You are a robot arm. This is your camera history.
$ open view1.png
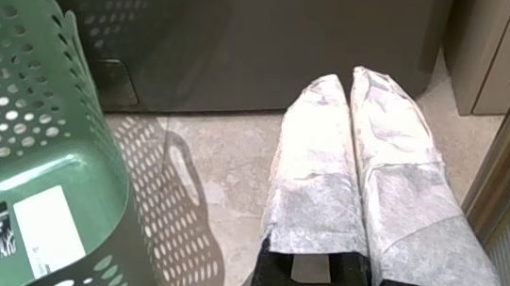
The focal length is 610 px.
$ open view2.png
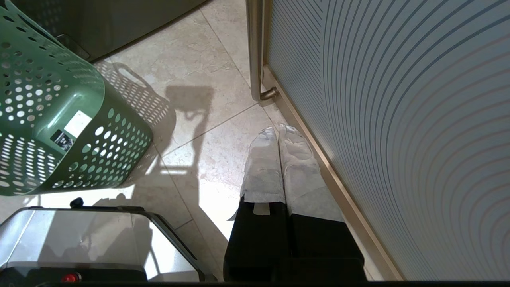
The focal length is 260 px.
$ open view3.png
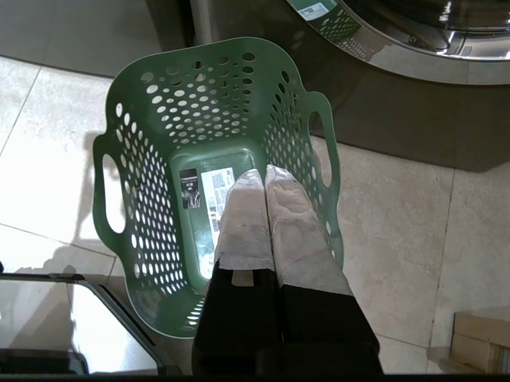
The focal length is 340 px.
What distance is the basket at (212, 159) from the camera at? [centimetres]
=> 74.8
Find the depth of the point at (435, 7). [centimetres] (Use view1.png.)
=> 77.6
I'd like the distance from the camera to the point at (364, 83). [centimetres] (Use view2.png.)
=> 34.3
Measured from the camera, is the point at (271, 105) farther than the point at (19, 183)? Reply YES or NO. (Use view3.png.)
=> NO.
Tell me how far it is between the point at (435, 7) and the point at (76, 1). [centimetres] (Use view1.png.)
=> 45.9
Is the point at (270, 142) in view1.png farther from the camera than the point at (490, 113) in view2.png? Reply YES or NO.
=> YES.
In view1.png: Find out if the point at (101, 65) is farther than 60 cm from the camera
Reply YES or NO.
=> YES.
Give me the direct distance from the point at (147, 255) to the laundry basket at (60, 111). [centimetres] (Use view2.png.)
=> 57.9
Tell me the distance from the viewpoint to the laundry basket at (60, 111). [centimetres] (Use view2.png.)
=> 75.4
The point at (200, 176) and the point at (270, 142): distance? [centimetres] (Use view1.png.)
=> 12.0
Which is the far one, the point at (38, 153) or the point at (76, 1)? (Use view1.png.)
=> point at (38, 153)
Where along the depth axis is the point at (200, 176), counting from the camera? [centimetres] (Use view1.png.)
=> 91.5
